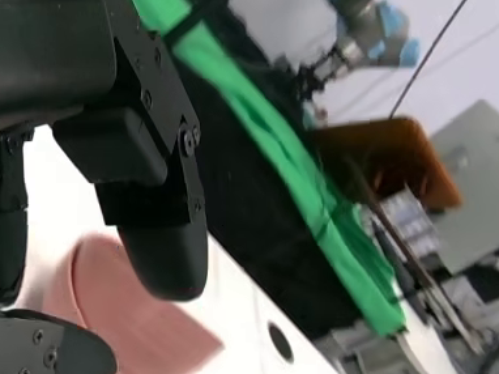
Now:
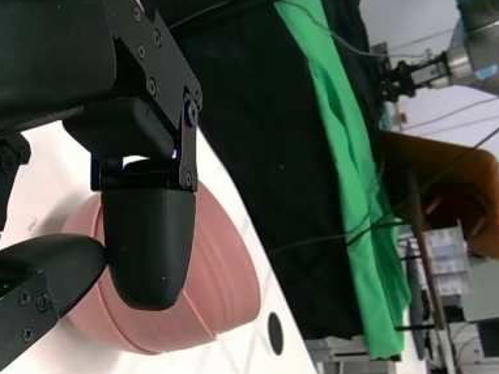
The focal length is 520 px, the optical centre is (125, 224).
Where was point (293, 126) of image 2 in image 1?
[226, 149]
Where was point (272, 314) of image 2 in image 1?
[271, 327]
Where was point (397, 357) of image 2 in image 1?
[403, 329]
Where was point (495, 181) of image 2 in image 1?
[422, 139]
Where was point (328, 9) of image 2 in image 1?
[220, 39]
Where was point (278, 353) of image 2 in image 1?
[291, 361]
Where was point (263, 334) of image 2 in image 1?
[269, 347]
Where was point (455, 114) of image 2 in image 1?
[365, 95]
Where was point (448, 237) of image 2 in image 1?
[402, 202]
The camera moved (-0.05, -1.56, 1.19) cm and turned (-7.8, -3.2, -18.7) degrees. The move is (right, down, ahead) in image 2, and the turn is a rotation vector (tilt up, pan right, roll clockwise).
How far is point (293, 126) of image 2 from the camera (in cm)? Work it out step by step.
In image 1: (226, 149)
Lens distortion: small
Without the rotation = (226, 149) rotated by (7.8, 3.2, 18.7) degrees = (290, 118)
Parallax in y = 118 − 126 = -8 px, too small to triangulate
Estimated depth ≈ 84.4 cm
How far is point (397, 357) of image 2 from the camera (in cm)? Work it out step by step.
In image 1: (403, 329)
Lens distortion: small
Without the rotation = (403, 329) rotated by (7.8, 3.2, 18.7) degrees = (394, 348)
Parallax in y = 348 − 357 = -9 px, too small to triangulate
Estimated depth ≈ 104.2 cm
